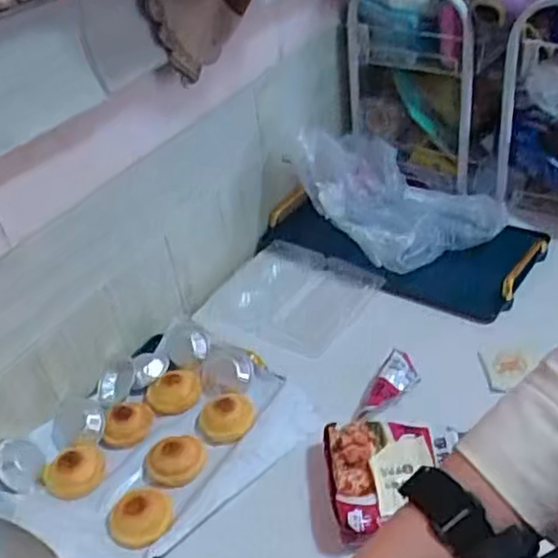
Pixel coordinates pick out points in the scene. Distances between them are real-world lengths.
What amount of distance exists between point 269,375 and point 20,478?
0.31m

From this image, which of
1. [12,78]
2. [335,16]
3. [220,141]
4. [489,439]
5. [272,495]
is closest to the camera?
[489,439]

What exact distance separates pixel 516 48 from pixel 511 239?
10.63 inches

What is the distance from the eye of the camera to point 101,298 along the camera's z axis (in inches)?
34.82

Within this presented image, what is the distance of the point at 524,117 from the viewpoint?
3.578ft

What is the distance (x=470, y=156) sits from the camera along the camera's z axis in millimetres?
1168

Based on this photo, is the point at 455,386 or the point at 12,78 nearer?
the point at 12,78

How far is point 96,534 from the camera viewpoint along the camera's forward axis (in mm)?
714

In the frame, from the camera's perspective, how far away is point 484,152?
1.16 metres

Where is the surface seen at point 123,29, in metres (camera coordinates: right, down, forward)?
(-0.158, -0.253, 0.724)

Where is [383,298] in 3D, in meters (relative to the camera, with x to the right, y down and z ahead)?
(0.147, 0.028, 0.990)

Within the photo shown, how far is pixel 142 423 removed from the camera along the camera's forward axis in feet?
2.75

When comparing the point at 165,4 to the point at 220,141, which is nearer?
the point at 165,4

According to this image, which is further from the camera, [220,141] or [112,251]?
[220,141]

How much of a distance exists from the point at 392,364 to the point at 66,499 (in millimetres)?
398

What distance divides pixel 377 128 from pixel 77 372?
690 millimetres

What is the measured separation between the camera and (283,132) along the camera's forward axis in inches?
46.73

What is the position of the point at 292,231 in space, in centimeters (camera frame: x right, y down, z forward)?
(2.1, -7.2, 108.2)

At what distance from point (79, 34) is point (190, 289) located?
412 mm

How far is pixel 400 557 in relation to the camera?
0.36 meters

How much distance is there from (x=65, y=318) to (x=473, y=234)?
0.57 metres

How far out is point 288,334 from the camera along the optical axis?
951 mm

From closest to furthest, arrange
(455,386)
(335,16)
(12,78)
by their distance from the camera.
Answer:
(12,78) → (455,386) → (335,16)
